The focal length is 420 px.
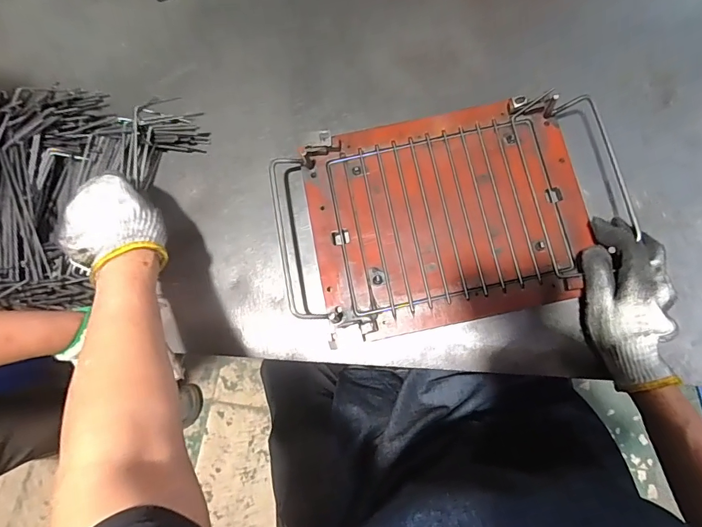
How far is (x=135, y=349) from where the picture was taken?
1.100 feet

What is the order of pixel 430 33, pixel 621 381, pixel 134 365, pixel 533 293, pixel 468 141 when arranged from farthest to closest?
pixel 430 33 > pixel 468 141 > pixel 533 293 > pixel 621 381 > pixel 134 365

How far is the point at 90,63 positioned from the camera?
59.6cm

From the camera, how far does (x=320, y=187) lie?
49.6 cm

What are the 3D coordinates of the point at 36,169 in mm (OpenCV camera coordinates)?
(-354, -107, 525)

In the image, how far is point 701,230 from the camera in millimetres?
422

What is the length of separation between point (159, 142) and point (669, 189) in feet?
1.946

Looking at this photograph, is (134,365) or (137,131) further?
(137,131)

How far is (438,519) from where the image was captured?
0.258 m

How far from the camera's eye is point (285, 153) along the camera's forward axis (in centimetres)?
52.1

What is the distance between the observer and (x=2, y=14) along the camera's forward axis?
0.658 m

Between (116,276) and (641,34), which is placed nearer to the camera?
(116,276)

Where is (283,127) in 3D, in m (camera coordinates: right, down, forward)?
(-0.080, -0.169, 0.536)

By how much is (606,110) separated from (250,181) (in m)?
0.444

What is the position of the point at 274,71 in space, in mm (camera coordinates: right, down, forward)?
(-94, -247, 560)

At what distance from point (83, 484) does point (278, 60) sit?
1.642 ft

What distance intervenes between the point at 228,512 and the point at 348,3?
3.814 feet

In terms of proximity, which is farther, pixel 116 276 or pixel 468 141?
pixel 468 141

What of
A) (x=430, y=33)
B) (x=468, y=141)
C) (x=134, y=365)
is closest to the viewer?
(x=134, y=365)

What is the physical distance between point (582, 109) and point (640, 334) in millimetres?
270

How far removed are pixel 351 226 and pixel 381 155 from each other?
0.303 feet

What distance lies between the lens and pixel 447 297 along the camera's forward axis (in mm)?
442

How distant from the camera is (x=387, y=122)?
49.9 cm
